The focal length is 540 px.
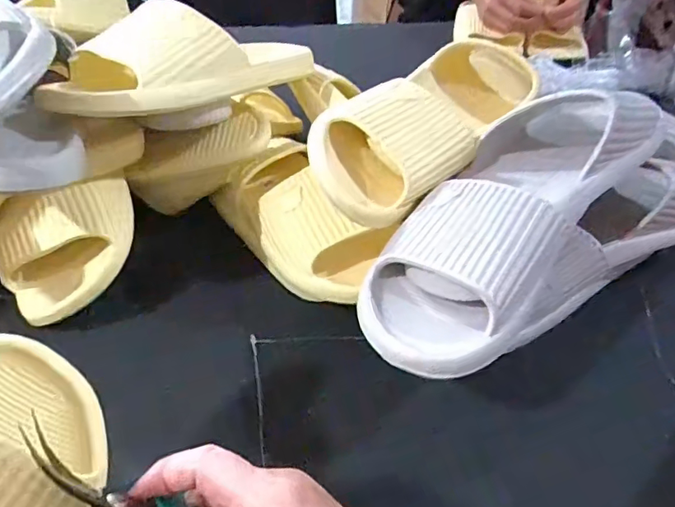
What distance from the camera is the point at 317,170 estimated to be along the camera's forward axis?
1.309ft

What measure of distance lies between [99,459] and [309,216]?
9.24 inches

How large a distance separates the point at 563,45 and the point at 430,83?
571mm

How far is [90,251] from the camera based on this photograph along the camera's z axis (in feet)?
1.421

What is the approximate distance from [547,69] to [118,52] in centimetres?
64.9

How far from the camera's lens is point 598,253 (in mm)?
434

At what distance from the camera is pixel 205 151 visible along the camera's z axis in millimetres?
513

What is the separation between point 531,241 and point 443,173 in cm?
10.3

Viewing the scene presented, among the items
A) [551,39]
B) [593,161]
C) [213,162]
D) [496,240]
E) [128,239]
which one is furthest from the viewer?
[551,39]

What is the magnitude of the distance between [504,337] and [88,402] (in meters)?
0.243

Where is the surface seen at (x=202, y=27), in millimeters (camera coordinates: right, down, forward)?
(-110, -184, 443)

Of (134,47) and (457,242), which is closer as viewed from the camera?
(457,242)

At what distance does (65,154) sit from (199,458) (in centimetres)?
25.9

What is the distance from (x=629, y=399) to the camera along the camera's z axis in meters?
0.468

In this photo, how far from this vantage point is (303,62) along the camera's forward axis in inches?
21.79

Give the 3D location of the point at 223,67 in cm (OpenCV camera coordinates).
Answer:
(-9.2, -15.0, 43.7)

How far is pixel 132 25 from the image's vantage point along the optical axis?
0.439 metres

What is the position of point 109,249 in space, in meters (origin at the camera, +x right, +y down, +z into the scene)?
(-0.182, -0.003, 0.433)

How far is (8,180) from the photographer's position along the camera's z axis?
1.176 ft

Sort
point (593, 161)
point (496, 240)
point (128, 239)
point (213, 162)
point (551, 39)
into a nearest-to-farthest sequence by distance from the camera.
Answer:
point (496, 240) < point (593, 161) < point (128, 239) < point (213, 162) < point (551, 39)

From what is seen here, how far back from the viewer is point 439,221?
1.235 ft

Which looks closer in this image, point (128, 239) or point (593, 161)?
point (593, 161)

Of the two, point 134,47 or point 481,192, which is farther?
point 134,47
